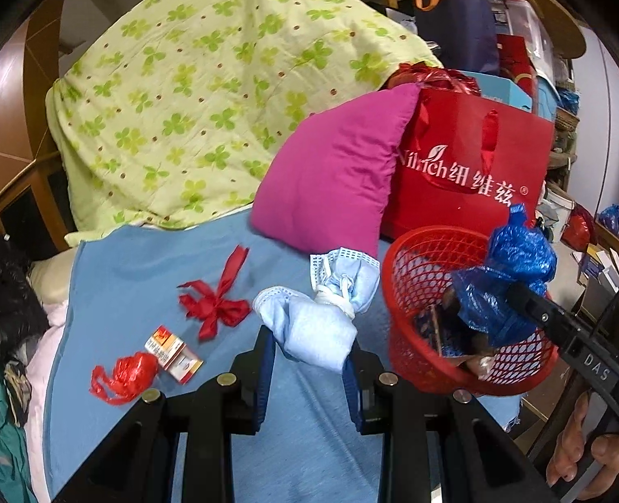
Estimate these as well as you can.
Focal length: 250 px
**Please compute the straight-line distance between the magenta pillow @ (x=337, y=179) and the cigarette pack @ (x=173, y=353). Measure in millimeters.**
367 millimeters

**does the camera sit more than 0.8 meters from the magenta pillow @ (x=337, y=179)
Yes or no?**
No

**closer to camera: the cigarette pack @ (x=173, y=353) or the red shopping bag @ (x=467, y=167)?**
The cigarette pack

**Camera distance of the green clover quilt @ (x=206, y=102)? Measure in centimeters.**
79.6 centimeters

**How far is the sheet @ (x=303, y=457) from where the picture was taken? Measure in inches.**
8.1 inches

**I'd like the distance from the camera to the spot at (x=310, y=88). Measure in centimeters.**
64.9 centimeters

